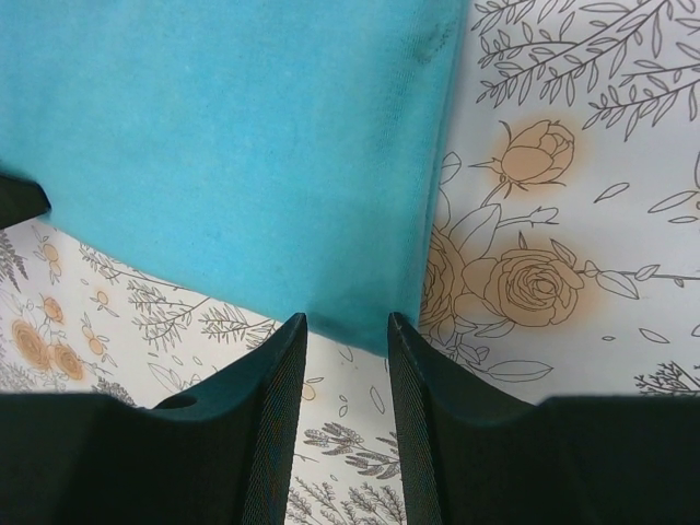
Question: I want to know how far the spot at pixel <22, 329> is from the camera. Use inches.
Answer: around 11.6 inches

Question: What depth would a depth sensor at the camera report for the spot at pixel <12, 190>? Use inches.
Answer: around 7.9 inches

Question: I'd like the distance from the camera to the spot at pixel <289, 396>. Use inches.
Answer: around 4.1 inches

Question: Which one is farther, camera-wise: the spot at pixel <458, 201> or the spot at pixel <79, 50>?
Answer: the spot at pixel <79, 50>

